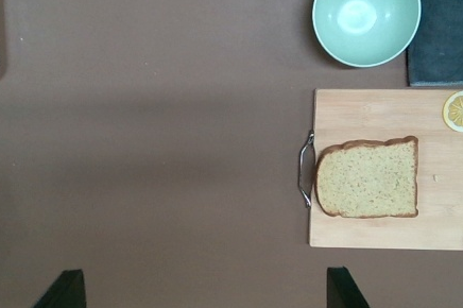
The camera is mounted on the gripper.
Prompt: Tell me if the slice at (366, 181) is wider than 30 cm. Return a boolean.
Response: false

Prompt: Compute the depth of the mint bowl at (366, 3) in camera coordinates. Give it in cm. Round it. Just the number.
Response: 54

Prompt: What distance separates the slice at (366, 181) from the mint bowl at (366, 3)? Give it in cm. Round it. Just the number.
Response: 24

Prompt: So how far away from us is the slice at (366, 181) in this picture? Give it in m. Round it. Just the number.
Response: 0.57

